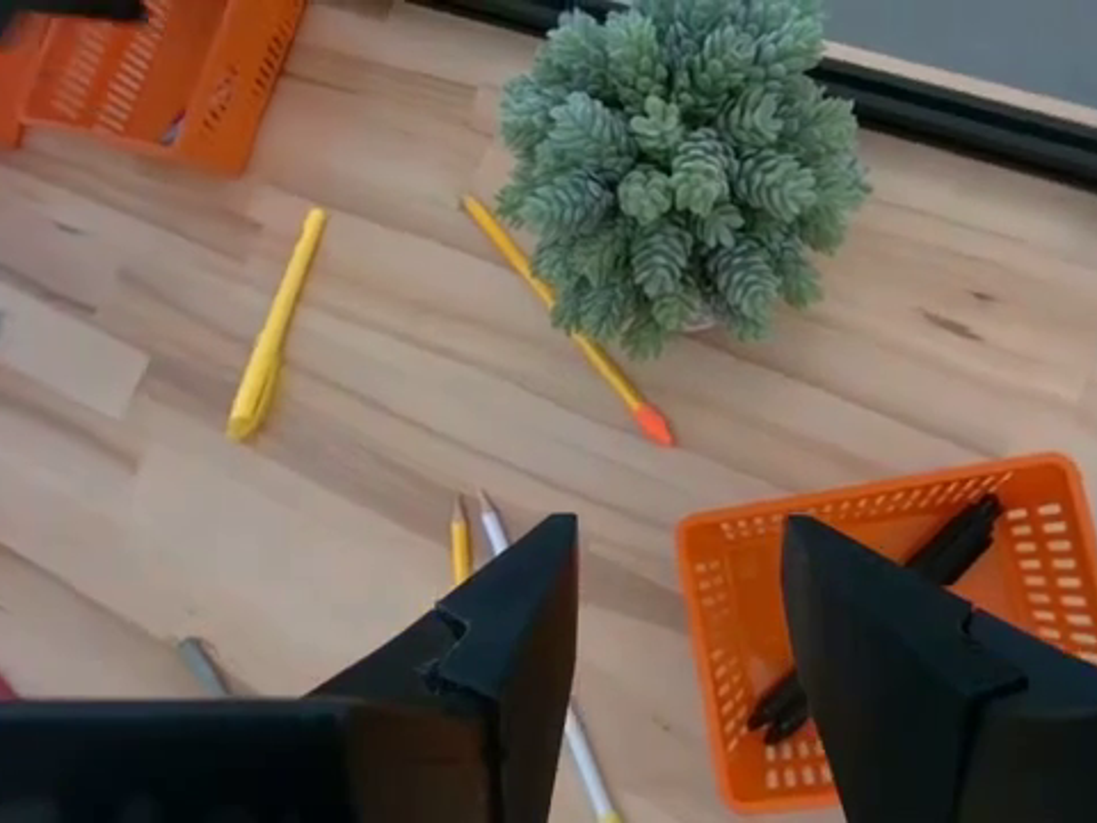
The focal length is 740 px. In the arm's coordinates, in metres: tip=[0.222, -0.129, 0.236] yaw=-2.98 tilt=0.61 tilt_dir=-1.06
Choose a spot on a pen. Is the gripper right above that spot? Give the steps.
Pen: at (954, 545)
Where the gripper would land: (767, 565)
Offset right in the picture ~ 0.080 m
Offset up in the picture ~ 0.008 m
Picture right, in the arm's axes = (cos(yaw), sin(yaw)) = (cos(-2.98), sin(-2.98)) = (-0.987, -0.161)
Picture up, in the arm's axes = (-sin(yaw), cos(yaw)) = (0.161, -0.987)
Move = offset right * picture right + offset up * picture up = 0.080 * (-0.987, -0.161) + 0.008 * (0.161, -0.987) = (-0.078, -0.021) m
Target = tip + move = (0.222, -0.129) + (-0.078, -0.021) = (0.144, -0.150) m
Length of the move = sqrt((-0.078)**2 + (-0.021)**2) = 0.081 m
Lined up (within 0.02 m)? 0.081 >= 0.02, so no
